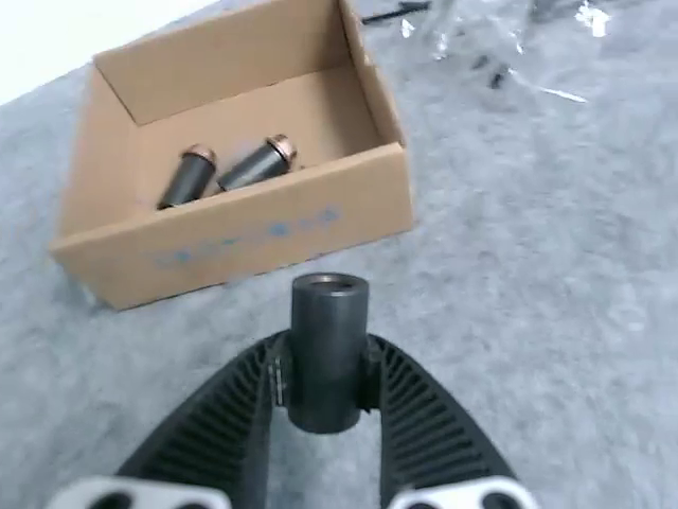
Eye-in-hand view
### Estimate the physical length of the dark sleeve at (325,345) from the picture. Use a full sentence.
In the real world, the longest dimension of the dark sleeve at (325,345) is about 3.8 cm.

### Teleop here, how wide is the dark sleeve at (325,345) so I can set the jaws? Tell me briefly.
For the dark sleeve at (325,345), the width is 1.9 cm.

### Work out how far the cardboard box at (244,240) is from the camera's viewpoint. Use a full sentence.
The distance from the camera to the cardboard box at (244,240) is 20.8 cm.

